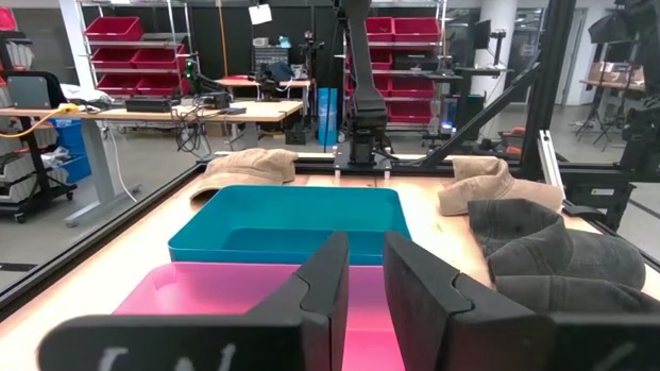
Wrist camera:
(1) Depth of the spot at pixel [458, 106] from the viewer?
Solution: roughly 457.5 centimetres
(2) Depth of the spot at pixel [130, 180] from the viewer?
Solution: roughly 323.4 centimetres
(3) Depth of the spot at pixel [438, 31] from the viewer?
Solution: roughly 451.2 centimetres
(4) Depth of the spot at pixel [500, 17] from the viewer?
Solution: roughly 432.1 centimetres
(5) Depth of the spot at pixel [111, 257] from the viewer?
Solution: roughly 45.9 centimetres
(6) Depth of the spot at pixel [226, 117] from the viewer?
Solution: roughly 195.2 centimetres
